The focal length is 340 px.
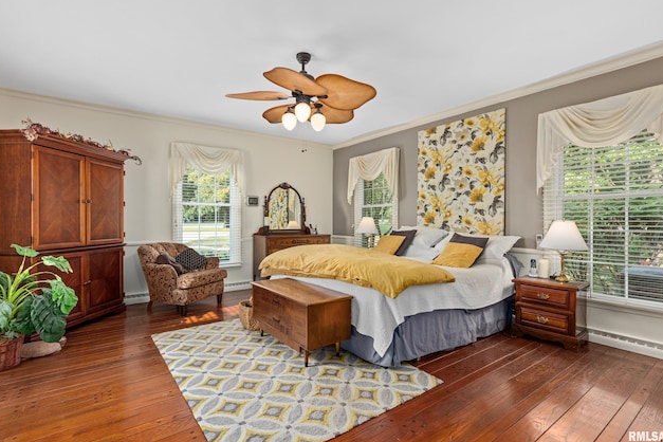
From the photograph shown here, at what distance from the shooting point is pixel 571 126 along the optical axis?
3523mm

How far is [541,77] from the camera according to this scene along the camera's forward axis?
3598 millimetres

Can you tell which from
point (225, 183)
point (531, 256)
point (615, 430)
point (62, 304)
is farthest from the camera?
point (225, 183)

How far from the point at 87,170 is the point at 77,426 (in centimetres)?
285

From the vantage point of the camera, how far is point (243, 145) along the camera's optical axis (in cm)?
591

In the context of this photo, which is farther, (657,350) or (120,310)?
(120,310)

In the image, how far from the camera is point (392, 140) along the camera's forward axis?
570 centimetres

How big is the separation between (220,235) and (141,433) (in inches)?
157

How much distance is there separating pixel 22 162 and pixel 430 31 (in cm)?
388

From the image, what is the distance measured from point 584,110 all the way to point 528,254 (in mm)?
1587

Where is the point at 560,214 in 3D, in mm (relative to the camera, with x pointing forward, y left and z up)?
(3691, -2456, 74)

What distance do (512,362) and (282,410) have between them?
6.54 feet

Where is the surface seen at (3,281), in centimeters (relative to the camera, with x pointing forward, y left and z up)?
(298, 284, -53)

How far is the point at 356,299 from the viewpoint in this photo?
2945mm

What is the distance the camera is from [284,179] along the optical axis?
6.41 metres

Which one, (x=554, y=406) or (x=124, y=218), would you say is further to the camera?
(x=124, y=218)

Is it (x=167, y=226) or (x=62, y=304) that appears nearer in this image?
(x=62, y=304)

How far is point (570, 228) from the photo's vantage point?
10.5ft

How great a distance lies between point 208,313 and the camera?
14.4ft

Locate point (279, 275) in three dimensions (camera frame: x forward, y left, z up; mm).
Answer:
(3873, 582, -612)

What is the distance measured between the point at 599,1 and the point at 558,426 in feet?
9.11

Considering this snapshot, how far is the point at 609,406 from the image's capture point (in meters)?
2.25

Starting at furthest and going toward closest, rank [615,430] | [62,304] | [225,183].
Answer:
[225,183]
[62,304]
[615,430]
